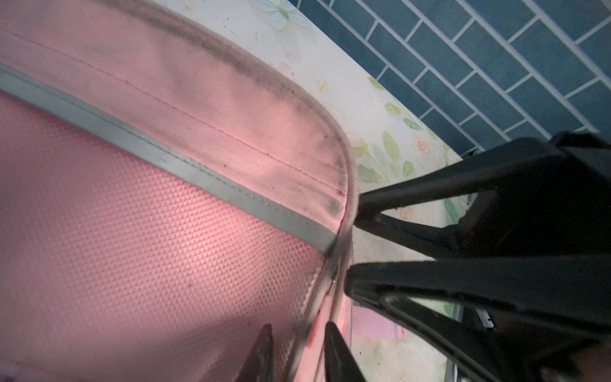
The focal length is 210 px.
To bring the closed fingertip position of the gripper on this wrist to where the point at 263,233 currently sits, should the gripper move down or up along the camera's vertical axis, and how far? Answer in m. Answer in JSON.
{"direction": "up", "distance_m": 0.039}

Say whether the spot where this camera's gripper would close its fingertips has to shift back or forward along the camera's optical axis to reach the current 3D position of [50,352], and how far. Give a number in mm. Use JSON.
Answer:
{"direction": "back", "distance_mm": 19}

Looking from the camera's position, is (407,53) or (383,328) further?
(407,53)

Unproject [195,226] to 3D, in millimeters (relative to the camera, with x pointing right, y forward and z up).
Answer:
(-43, 90, -8)

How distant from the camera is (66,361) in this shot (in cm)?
7.7

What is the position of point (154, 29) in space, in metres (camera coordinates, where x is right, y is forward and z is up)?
(-0.068, 0.101, 0.079)

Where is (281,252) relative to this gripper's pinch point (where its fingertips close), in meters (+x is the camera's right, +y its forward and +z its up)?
(-0.007, 0.003, 0.031)

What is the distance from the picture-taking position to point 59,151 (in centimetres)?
8.4

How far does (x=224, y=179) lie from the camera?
9.3 cm

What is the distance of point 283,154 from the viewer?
106mm

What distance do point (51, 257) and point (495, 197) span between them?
0.17 m

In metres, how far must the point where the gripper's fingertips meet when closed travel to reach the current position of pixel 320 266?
0.03

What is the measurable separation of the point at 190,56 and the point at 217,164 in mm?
54

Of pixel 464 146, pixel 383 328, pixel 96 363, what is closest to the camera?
pixel 96 363

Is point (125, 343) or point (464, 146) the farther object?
point (464, 146)

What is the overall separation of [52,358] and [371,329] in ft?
0.79

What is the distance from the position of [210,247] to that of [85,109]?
73 mm

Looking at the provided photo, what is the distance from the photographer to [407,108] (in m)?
0.43

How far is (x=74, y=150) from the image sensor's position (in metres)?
0.09

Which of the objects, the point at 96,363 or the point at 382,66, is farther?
the point at 382,66

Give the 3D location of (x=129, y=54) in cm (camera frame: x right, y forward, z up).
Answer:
(-7.9, 10.0, 6.7)

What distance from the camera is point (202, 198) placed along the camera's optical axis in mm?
92

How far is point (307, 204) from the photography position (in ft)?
0.33

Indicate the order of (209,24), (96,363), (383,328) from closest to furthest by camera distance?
(96,363) < (383,328) < (209,24)

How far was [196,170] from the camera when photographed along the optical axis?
0.09m

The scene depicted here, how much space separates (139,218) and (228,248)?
37 millimetres

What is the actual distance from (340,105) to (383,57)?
185mm
